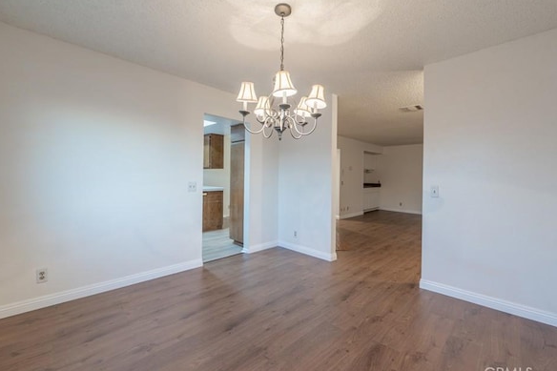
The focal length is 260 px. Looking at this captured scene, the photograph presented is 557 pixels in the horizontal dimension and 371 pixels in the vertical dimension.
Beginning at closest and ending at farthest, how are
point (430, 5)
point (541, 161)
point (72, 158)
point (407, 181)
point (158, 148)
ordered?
point (430, 5) → point (541, 161) → point (72, 158) → point (158, 148) → point (407, 181)

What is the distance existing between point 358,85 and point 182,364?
344 centimetres

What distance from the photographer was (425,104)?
2.76 meters

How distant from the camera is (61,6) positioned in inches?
76.3

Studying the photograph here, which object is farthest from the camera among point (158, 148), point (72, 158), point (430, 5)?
point (158, 148)

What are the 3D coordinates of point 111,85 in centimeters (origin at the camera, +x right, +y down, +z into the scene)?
(-177, -107, 273)

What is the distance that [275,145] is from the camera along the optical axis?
14.4ft

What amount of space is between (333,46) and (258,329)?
2563mm

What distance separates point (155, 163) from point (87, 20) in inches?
57.6

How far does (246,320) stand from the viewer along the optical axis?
2194 mm

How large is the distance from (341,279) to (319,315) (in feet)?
2.84

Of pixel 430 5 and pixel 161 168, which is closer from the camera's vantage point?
pixel 430 5

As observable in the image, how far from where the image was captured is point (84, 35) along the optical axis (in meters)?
2.33

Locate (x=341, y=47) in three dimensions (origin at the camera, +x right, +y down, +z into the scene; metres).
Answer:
(0.61, -1.32, 2.38)

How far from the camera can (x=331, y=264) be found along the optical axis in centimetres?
359

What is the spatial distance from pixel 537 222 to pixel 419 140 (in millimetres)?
6343

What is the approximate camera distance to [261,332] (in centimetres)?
204

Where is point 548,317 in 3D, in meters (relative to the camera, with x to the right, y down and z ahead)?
(2.27, 1.10, 2.13)

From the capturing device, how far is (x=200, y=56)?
265 centimetres

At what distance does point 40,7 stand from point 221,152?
14.3 ft

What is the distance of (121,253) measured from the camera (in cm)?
285

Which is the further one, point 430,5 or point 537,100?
point 537,100

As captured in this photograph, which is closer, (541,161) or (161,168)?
(541,161)
